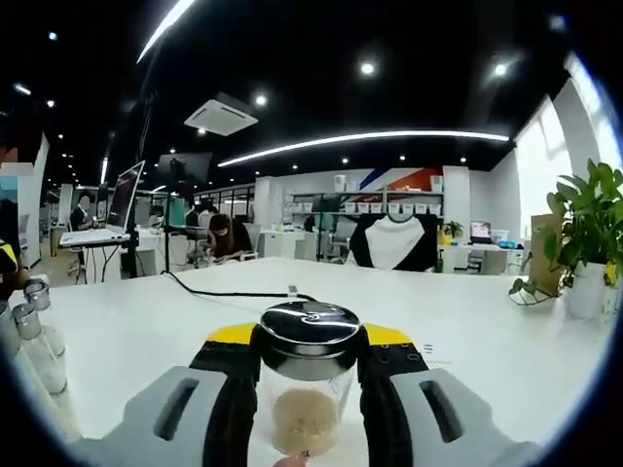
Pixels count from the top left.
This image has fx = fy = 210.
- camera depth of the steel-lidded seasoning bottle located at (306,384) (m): 0.08
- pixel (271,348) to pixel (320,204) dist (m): 3.85
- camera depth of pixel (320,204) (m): 3.88
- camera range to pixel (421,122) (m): 2.95
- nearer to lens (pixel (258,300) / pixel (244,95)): pixel (258,300)
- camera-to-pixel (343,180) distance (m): 5.07
